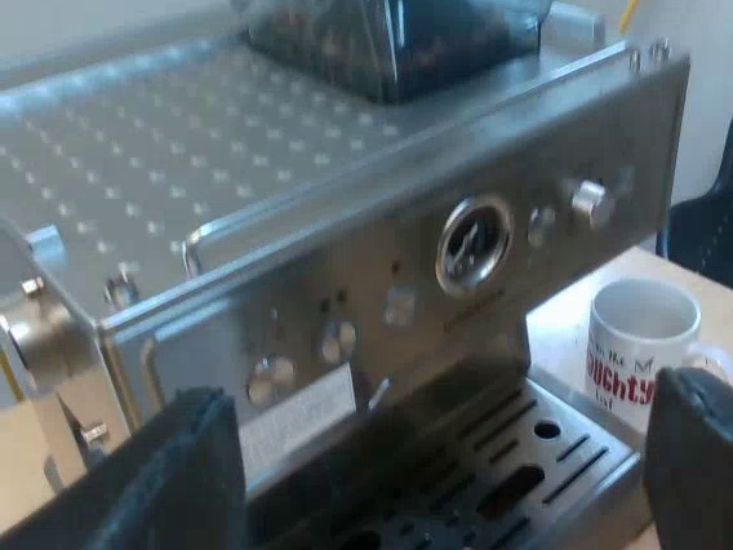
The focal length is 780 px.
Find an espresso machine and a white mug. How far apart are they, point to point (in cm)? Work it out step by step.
Espresso machine: at (387, 253), depth ≈ 29.9 cm
White mug: at (643, 350), depth ≈ 56.9 cm
Difference across the image ≈ 18.6 cm
Depth difference = 56.9 − 29.9 = 27.0 cm
Total distance = √(difference across the image² + depth difference²) = √(18.6² + 27.0²) = 32.8 cm
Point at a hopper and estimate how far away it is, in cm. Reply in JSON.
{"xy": [387, 8], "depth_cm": 33.7}
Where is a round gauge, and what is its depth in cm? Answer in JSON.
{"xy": [474, 243], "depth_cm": 33.4}
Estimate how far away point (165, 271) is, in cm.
25.5
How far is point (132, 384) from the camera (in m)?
0.249
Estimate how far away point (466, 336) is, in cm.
35.4
